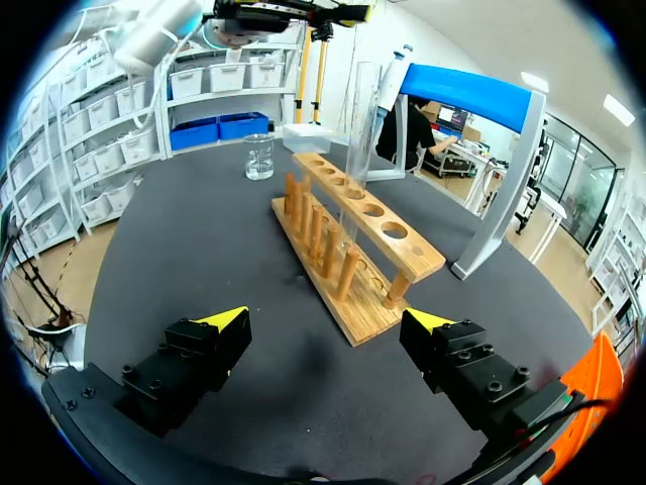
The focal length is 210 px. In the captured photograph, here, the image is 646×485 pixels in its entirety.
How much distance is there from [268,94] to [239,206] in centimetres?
215.9

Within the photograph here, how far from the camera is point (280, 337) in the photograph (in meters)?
0.168

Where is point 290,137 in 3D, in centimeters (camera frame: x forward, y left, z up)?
(55.2, 10.4, 27.7)

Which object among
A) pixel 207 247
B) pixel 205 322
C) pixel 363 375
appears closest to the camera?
pixel 205 322

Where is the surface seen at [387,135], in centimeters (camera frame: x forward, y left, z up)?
(158.4, -49.7, 82.9)

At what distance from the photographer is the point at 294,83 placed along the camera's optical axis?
5.625 ft

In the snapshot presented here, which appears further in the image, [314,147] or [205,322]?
[314,147]

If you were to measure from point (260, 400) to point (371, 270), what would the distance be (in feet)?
0.553

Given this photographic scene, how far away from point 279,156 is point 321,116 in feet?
6.928

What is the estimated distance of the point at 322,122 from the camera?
2.318 meters

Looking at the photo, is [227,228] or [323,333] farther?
[227,228]

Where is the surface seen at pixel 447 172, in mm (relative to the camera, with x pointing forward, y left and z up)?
(2899, -1918, 1012)

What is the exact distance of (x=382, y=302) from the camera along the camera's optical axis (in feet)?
0.630

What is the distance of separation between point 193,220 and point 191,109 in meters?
2.113

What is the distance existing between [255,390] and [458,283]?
0.258 metres

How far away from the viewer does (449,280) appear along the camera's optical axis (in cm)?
23.8

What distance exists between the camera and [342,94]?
2185mm

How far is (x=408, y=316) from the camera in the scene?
0.096 meters

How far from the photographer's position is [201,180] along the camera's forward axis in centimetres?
39.3

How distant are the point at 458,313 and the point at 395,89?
35.4cm

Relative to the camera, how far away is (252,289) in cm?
20.6

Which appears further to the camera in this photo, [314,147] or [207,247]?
[314,147]

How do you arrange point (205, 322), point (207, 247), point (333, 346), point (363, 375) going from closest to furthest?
1. point (205, 322)
2. point (363, 375)
3. point (333, 346)
4. point (207, 247)
